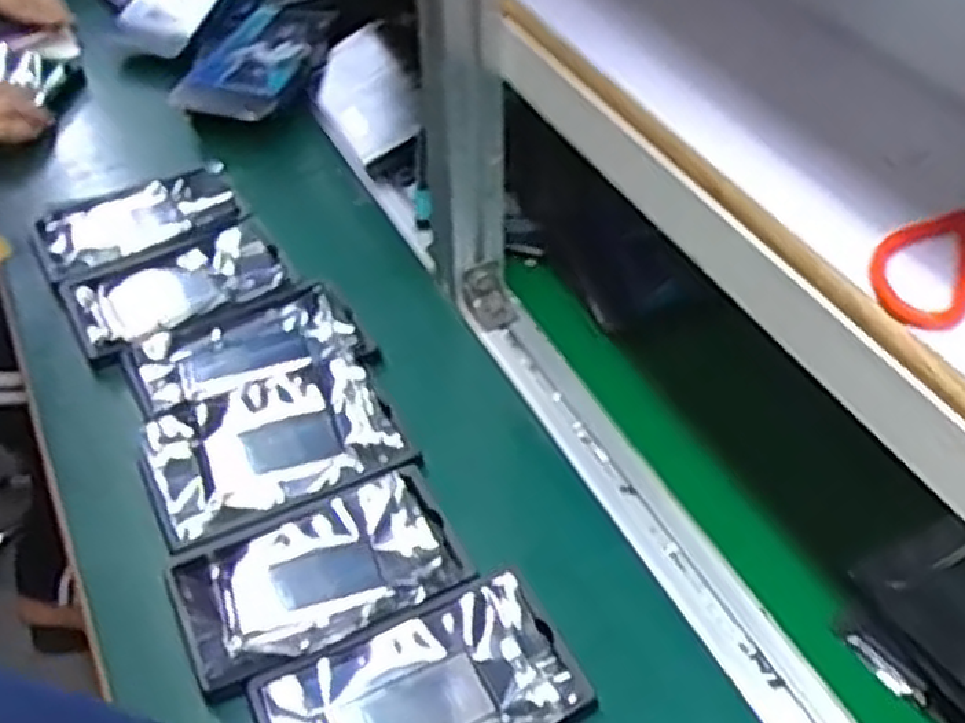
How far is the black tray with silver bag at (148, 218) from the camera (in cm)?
81.1
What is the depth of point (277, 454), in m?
0.637
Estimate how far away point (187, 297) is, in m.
0.748
